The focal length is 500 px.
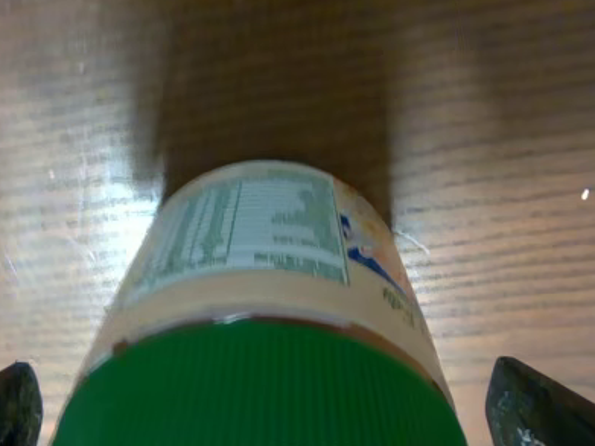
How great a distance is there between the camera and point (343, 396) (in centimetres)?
6.3

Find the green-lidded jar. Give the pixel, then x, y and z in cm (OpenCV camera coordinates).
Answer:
(257, 274), at (-0.6, 0.8, 7.8)

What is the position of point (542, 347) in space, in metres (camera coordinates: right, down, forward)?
(0.072, 0.037, 0.152)

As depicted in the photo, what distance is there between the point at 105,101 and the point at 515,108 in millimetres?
95

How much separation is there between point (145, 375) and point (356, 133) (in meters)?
0.077

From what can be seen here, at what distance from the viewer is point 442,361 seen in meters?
0.155

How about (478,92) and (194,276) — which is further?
(478,92)

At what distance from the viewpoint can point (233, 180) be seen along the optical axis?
0.111m

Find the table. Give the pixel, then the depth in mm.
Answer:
(565, 136), 121 mm

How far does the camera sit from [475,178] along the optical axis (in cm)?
12.6

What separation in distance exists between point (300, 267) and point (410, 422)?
0.028 meters

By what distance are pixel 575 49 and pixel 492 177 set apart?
3.2cm

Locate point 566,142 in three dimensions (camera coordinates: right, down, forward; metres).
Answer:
(0.063, -0.019, 0.122)

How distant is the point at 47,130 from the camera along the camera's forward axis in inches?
4.59

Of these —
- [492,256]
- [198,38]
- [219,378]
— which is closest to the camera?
[219,378]

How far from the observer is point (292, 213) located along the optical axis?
0.311 feet

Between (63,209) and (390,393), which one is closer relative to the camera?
(390,393)

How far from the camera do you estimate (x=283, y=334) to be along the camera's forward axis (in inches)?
2.70

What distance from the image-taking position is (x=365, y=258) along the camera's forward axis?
93 millimetres
